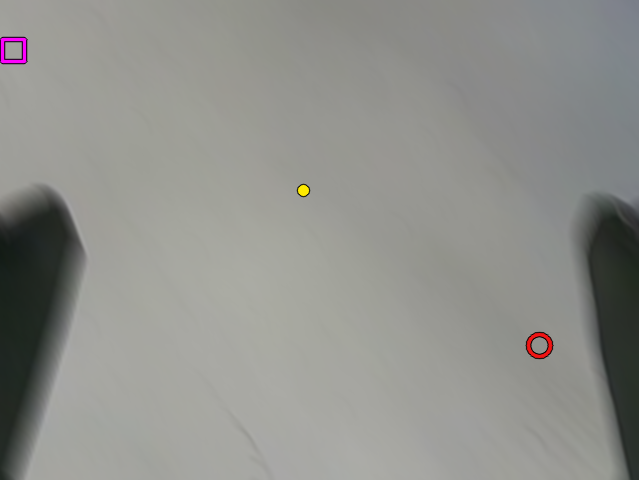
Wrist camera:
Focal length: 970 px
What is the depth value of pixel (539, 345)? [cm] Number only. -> 33.0
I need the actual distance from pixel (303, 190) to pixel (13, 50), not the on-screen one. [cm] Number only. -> 16.2
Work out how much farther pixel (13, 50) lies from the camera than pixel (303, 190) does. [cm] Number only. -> 6.3
